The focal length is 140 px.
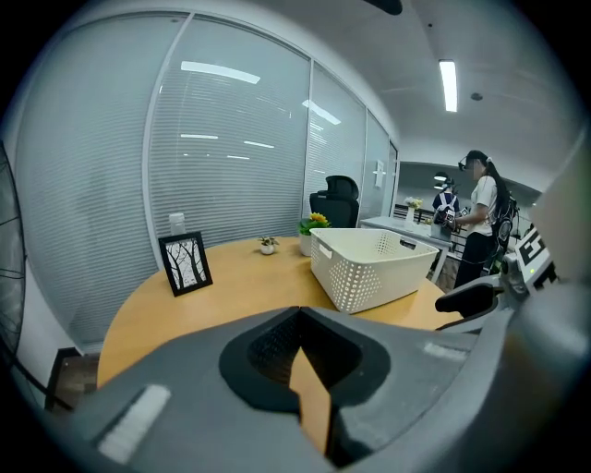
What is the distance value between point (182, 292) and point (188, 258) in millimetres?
94

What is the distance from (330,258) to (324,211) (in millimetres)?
747

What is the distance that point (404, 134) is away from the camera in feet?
7.71

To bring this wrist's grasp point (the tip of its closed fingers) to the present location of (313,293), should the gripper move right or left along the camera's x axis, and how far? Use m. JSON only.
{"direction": "right", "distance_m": 0.037}

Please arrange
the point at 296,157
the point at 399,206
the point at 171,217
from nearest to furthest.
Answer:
the point at 171,217 → the point at 296,157 → the point at 399,206

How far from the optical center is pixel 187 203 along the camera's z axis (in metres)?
0.66

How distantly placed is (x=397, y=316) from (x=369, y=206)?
215.5 centimetres

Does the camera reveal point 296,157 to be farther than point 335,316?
Yes

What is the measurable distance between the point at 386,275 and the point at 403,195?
4264mm

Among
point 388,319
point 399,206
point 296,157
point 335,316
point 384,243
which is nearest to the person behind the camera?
point 335,316

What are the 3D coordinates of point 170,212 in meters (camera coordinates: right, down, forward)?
(-0.696, -0.147, 0.611)

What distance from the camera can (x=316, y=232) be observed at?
451mm

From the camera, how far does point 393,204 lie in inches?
117.30

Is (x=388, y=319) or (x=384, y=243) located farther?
(x=384, y=243)

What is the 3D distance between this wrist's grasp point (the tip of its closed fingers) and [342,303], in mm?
210

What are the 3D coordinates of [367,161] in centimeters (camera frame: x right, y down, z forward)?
(98.6, -109.7, 168.9)

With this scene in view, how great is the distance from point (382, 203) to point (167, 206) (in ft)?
10.21

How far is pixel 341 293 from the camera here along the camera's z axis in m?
0.28

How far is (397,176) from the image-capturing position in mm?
2768

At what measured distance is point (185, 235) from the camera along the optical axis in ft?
1.02

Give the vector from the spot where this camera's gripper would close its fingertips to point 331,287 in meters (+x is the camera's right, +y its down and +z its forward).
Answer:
(0.075, 0.064, 0.213)

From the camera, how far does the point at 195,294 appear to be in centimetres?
30.8

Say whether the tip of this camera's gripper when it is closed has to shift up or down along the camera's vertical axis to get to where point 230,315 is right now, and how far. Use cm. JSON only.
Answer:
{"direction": "down", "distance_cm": 11.2}

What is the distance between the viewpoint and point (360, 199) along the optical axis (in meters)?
1.80

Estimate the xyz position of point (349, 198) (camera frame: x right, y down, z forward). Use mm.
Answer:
(321, -251, 800)

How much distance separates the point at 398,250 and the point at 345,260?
346mm

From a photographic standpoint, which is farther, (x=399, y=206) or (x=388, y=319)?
(x=399, y=206)
